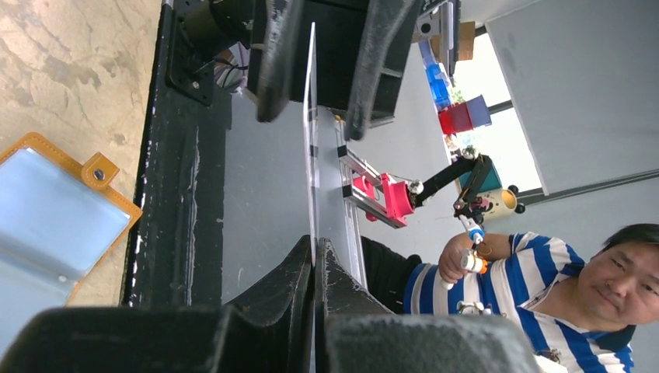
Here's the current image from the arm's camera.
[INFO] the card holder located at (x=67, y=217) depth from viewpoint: 25.9 centimeters
